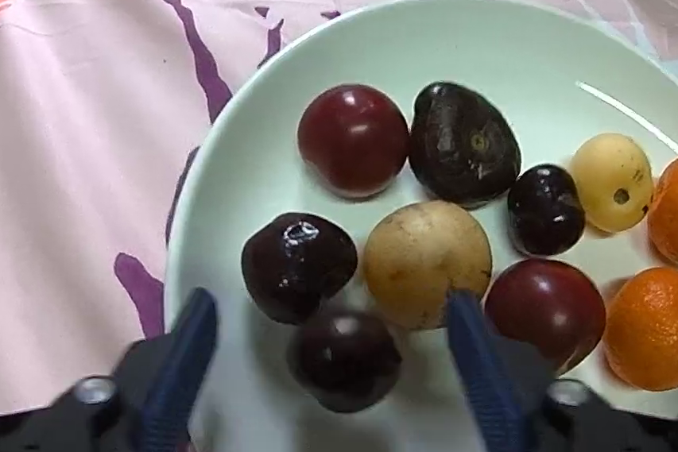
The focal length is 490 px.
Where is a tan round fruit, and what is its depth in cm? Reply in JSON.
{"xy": [426, 263], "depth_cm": 13.8}
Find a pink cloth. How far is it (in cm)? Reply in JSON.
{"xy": [28, 160], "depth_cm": 18.9}
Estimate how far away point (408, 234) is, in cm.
14.3
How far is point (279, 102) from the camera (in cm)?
17.8
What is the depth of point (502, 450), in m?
0.068
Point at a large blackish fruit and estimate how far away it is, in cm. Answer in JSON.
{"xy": [464, 144], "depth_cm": 16.8}
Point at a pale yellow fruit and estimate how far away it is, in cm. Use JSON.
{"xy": [612, 182], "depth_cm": 15.9}
